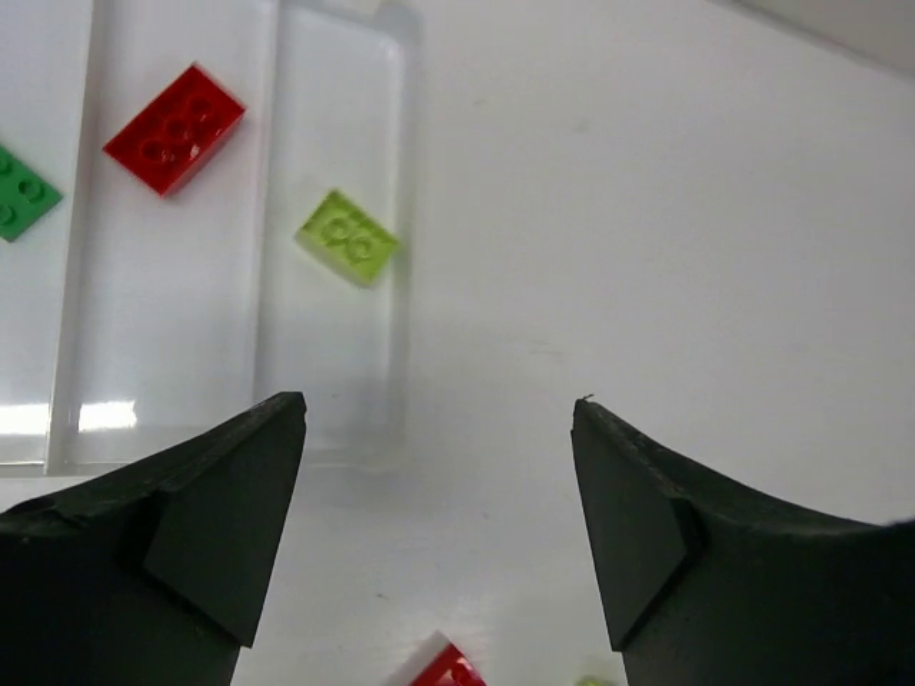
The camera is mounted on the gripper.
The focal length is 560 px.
the green brick located at (340, 235) width, estimated: 4.7 cm
the red lego located at (186, 125) end-to-end length: 6.2 cm
straight-line distance the green brick located at (340, 235) to the red lego located at (186, 125): 9.0 cm
the green brick located at (340, 235) distance to camera: 30.5 cm
viewer distance to the red lego located at (186, 125): 27.2 cm
